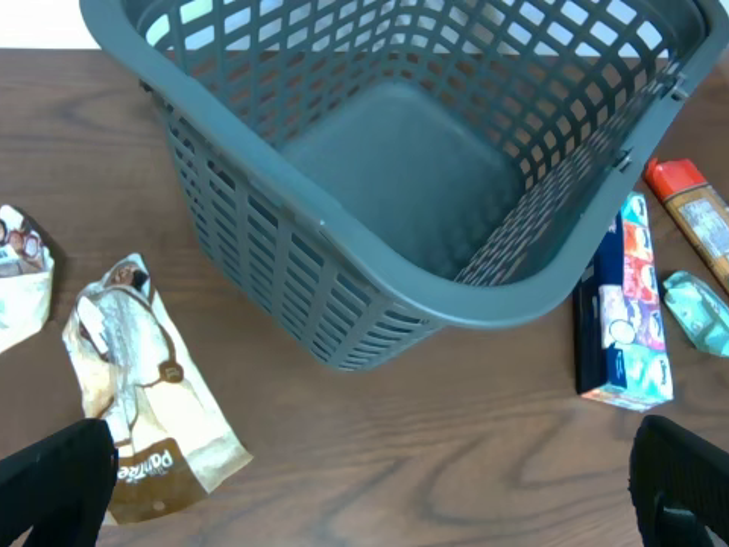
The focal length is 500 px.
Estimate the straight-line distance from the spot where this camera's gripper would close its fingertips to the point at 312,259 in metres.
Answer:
0.199

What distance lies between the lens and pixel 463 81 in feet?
1.936

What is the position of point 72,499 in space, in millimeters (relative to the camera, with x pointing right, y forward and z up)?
(-51, 84, -39)

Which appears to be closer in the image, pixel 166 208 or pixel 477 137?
pixel 166 208

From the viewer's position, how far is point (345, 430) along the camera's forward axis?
0.451 metres

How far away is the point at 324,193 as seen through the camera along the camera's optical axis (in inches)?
8.66

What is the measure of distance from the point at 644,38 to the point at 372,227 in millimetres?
313

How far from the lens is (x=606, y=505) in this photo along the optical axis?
483 millimetres

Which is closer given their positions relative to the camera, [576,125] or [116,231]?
[116,231]

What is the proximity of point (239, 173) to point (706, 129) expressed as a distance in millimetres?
864

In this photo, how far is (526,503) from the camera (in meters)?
0.463

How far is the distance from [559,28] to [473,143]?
153mm

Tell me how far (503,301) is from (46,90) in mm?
568

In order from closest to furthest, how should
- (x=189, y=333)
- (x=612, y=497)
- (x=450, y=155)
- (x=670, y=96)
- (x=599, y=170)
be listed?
(x=599, y=170) < (x=670, y=96) < (x=189, y=333) < (x=612, y=497) < (x=450, y=155)

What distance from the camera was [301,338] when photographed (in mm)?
441

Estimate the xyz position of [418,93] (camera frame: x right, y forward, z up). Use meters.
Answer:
(0.068, 0.628, 0.228)

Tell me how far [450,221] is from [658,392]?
0.271 m

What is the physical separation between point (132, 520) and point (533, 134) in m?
0.550

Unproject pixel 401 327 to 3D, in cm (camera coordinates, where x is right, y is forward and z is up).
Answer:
(2.2, 29.6, -3.2)

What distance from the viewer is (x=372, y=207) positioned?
54.1 cm

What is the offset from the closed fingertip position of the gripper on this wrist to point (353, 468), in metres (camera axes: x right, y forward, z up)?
(-0.006, 0.342, -0.140)

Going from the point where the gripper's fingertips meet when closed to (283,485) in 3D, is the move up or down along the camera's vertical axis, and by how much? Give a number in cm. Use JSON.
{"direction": "down", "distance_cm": 14.6}

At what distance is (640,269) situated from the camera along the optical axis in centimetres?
55.7

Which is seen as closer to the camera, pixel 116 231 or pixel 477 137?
pixel 116 231

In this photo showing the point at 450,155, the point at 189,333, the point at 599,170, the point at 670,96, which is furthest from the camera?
the point at 450,155

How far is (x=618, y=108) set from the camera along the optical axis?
0.458 m

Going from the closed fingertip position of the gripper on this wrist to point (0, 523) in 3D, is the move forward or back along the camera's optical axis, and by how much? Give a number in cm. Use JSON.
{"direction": "back", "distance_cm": 2.7}
